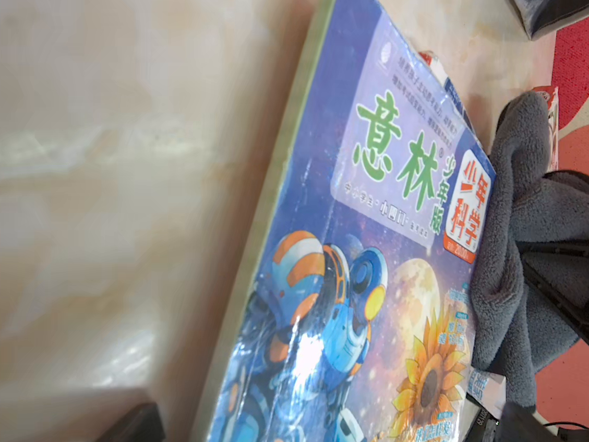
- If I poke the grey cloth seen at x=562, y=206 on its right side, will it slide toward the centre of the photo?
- Yes
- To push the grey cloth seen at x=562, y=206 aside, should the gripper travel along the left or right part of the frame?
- Right
